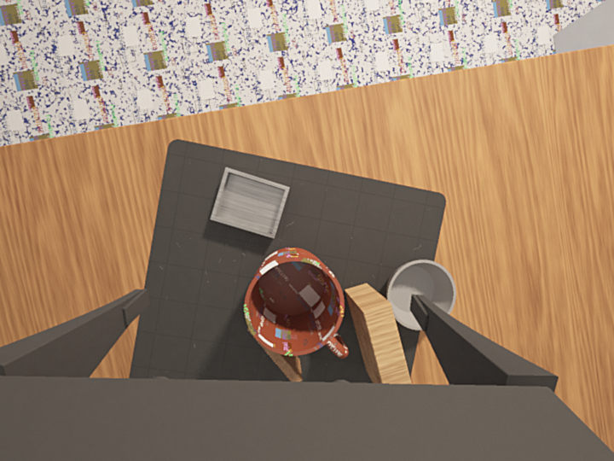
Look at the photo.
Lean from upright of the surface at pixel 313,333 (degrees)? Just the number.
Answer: 0
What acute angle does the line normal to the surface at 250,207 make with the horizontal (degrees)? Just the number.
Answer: 90
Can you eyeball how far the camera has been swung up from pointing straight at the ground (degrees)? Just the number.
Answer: 6
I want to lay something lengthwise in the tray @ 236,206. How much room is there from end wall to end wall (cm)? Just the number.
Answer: 6
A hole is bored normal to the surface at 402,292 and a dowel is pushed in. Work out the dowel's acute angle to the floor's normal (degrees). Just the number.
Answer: 0
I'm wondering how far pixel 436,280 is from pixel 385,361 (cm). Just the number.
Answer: 13
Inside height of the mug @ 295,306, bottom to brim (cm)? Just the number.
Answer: 9
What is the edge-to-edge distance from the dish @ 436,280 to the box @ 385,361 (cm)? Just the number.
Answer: 1
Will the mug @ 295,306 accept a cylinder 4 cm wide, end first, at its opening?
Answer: yes
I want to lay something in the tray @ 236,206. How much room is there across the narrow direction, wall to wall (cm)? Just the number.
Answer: 5
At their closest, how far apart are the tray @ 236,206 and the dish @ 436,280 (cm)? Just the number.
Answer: 13
